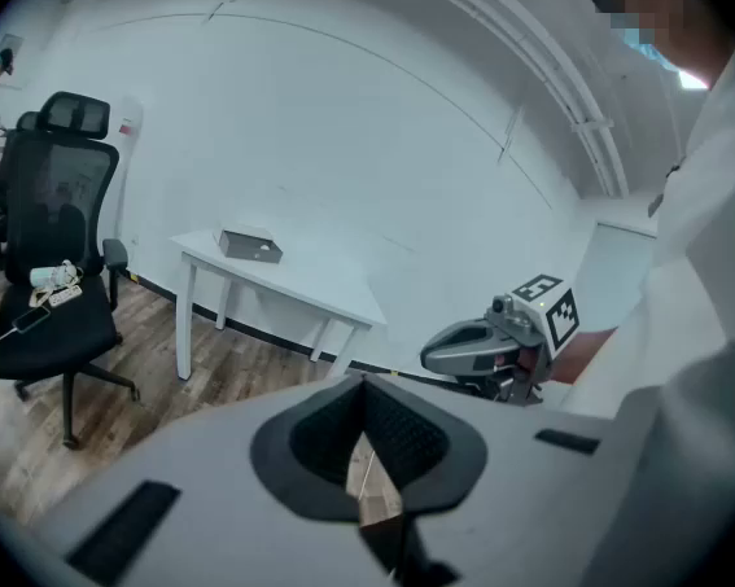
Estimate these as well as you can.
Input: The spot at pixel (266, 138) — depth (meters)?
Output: roughly 0.836 meters
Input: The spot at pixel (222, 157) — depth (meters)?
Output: roughly 0.816 meters
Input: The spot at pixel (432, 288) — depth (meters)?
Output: roughly 1.420 meters
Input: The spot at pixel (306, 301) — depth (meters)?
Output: roughly 0.655 meters
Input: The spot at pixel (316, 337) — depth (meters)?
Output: roughly 1.388 meters
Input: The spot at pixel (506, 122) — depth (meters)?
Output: roughly 1.025 meters
